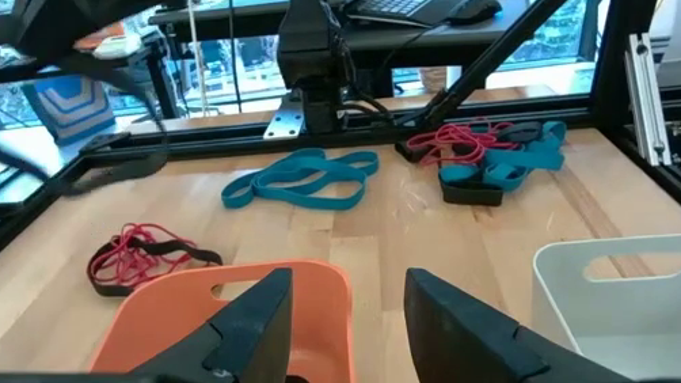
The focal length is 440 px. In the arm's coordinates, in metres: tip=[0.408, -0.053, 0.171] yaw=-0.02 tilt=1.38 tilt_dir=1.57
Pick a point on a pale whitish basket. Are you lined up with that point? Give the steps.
Pale whitish basket: at (653, 326)
Spot straight below the gripper: below the image
Error right in the image ≈ 0.195 m
Error up in the image ≈ 0.123 m
Image right, in the arm's axes = (cos(yaw), sin(yaw)) = (cos(-0.02), sin(-0.02)) = (1.000, -0.020)
Image up, in the arm's axes = (-sin(yaw), cos(yaw)) = (0.020, 1.000)
Move = error right * image right + error up * image up = 0.195 * (1.000, -0.020) + 0.123 * (0.020, 1.000) = (0.197, 0.119) m
Goal = tip + move = (0.408, -0.053) + (0.197, 0.119) = (0.605, 0.066) m
Distance to move = sqrt(0.197^2 + 0.119^2) = 0.230 m
Lined up (within 0.02 m)? 0.230 >= 0.02, so no
